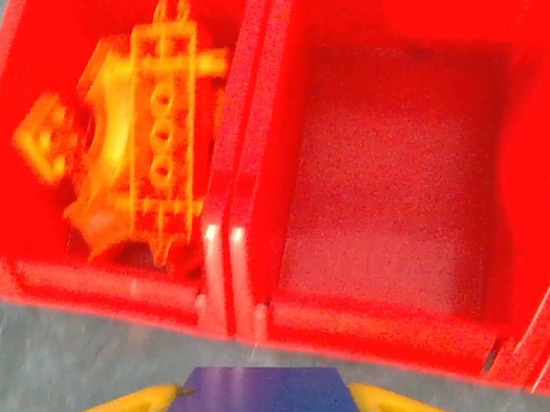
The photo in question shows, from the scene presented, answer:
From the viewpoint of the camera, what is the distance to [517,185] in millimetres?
199

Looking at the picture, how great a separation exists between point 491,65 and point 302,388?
22.5cm

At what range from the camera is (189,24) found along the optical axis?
214 millimetres

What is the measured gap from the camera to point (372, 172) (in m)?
0.249

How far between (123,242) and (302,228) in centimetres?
9.3

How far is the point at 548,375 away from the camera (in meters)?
0.174

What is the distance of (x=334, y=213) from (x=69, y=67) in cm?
15.7

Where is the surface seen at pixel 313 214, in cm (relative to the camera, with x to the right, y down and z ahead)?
(2.0, 0.5, 24.7)

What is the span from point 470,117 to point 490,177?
0.112 feet

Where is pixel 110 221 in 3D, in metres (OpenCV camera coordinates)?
(-0.083, 0.008, 0.238)

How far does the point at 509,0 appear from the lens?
0.702 feet

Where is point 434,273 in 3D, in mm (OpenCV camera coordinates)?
(78, 33, 230)

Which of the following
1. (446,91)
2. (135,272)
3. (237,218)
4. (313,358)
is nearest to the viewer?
(237,218)

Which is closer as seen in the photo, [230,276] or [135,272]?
[230,276]

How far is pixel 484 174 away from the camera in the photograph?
9.45 inches

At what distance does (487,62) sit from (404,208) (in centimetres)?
9.0

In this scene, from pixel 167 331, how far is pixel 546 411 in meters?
0.184

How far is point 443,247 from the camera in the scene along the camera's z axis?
233 mm

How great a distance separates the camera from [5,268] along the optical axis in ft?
0.696

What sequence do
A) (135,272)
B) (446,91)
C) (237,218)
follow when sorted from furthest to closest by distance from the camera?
(446,91)
(135,272)
(237,218)

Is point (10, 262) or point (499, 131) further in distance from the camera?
point (499, 131)

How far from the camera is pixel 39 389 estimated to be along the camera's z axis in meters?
0.241

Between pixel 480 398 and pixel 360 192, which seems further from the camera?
pixel 360 192
